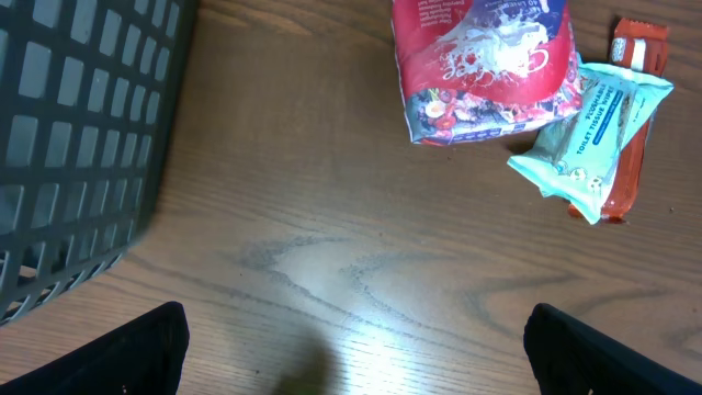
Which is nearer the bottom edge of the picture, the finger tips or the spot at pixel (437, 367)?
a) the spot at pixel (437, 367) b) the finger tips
a)
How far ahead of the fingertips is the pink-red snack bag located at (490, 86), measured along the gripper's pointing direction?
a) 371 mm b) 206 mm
b)
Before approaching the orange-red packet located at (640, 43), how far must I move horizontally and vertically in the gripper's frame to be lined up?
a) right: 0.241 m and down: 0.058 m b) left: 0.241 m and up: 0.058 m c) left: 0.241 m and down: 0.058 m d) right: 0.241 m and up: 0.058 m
d)
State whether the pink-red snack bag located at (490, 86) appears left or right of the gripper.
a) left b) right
b)
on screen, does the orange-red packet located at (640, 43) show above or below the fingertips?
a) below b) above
b)
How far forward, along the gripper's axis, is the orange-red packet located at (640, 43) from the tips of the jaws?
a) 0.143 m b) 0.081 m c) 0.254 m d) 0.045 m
c)
